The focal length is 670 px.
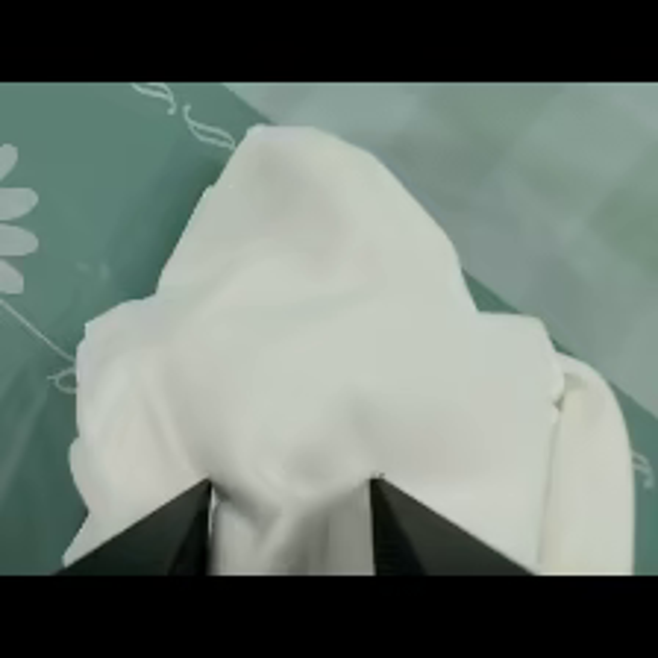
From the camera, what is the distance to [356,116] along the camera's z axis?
0.28 meters

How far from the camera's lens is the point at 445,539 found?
0.491 ft

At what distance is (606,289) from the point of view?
25.5cm

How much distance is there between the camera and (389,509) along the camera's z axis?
0.17 meters

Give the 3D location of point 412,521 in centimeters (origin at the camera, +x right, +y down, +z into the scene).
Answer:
(3.0, 3.7, 16.1)

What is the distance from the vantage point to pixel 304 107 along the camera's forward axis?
0.28m

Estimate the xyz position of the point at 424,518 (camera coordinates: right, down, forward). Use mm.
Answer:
(34, 37, 163)

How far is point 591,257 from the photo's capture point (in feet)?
0.84

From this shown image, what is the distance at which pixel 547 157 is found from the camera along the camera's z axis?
26.5 centimetres

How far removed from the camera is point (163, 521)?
0.16m

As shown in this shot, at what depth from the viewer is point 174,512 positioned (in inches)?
6.50
